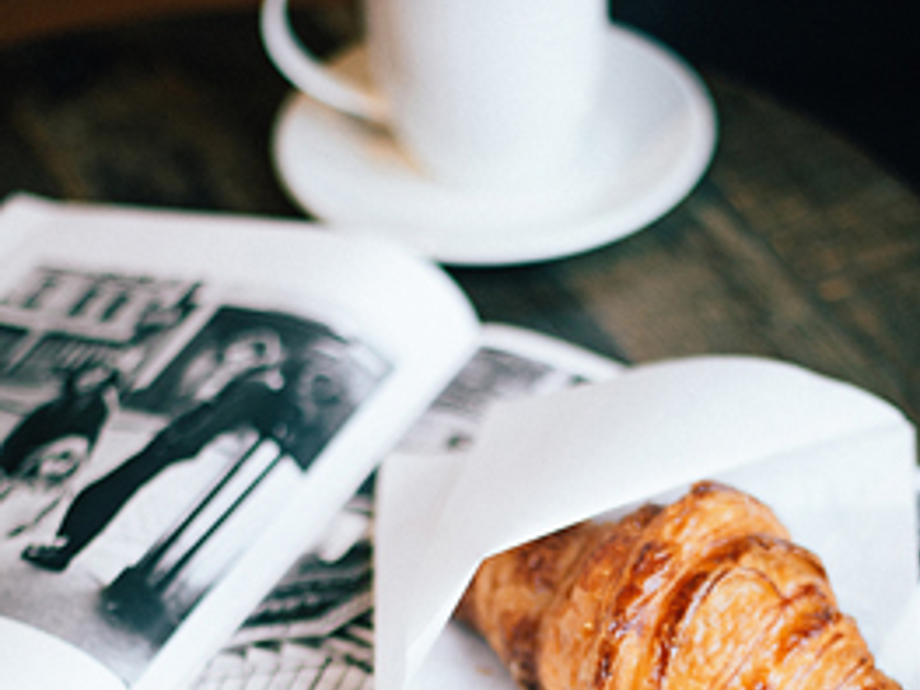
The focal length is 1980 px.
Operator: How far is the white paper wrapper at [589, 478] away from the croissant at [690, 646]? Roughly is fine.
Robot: 6 cm
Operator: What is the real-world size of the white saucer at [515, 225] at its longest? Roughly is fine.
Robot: 16 cm
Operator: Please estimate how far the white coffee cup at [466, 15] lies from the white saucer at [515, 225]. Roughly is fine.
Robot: 8 cm
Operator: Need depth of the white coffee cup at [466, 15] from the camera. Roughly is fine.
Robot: 65 cm
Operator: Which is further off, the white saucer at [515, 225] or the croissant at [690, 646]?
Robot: the white saucer
